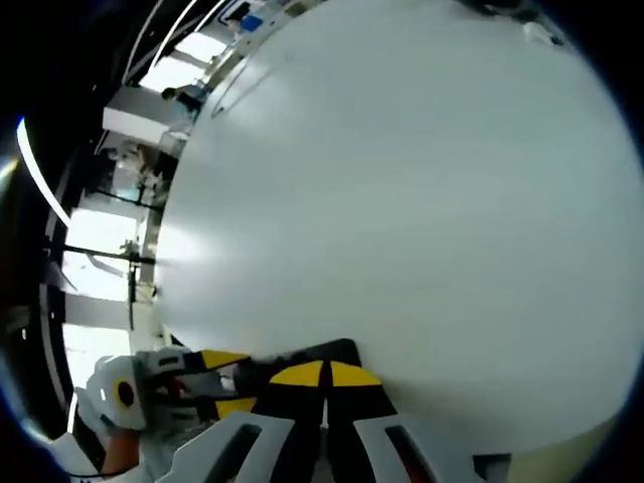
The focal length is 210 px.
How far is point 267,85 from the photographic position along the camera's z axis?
0.962ft

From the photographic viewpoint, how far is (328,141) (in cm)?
16.9

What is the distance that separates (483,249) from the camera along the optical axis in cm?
9.0

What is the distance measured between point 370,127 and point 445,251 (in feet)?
0.368

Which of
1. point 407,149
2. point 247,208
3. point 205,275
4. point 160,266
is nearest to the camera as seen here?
point 407,149

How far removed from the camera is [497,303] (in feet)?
0.268

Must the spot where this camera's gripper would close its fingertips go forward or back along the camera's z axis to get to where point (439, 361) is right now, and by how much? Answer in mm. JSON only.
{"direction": "back", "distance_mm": 32}

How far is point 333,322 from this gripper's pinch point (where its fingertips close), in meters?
0.019

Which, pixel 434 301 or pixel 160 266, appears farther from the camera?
pixel 160 266

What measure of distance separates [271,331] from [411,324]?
12.0 cm

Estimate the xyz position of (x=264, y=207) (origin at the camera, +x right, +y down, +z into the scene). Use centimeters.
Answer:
(-6.1, -5.4, 20.9)

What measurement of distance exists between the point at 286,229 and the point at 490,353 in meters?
0.176

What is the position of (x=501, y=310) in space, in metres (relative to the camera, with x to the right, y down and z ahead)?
(0.092, 0.026, 0.079)

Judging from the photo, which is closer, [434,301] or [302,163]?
[434,301]

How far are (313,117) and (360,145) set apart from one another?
0.273 ft

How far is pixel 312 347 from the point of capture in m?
0.141

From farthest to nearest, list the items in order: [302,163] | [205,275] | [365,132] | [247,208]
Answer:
[205,275] > [247,208] > [302,163] > [365,132]

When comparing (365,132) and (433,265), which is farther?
(365,132)

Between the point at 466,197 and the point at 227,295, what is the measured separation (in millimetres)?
247

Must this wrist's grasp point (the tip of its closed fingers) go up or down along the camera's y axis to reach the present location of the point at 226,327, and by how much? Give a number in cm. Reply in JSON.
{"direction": "down", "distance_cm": 2.5}

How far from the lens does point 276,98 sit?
253 mm

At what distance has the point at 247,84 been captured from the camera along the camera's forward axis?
0.382 m

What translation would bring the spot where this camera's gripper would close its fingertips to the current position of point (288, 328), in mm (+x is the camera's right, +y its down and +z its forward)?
(-40, 0, 37)

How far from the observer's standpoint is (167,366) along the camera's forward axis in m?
0.151

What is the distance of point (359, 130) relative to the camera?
0.149 metres

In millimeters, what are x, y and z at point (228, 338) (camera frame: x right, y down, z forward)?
(-111, 92, 221)

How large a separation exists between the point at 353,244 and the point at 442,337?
81 mm
